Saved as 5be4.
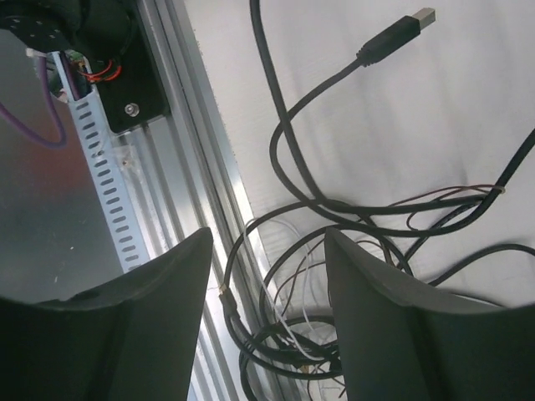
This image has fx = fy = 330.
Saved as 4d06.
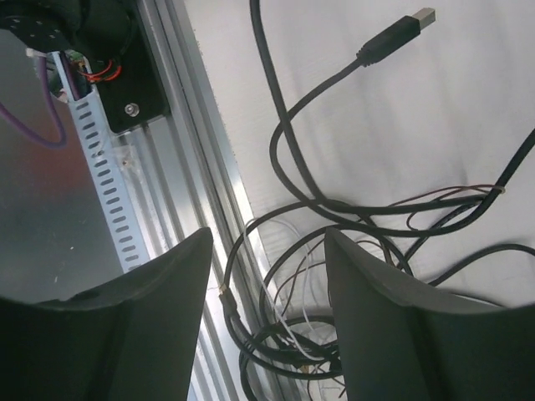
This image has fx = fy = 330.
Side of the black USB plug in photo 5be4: right.
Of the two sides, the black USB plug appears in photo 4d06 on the right.
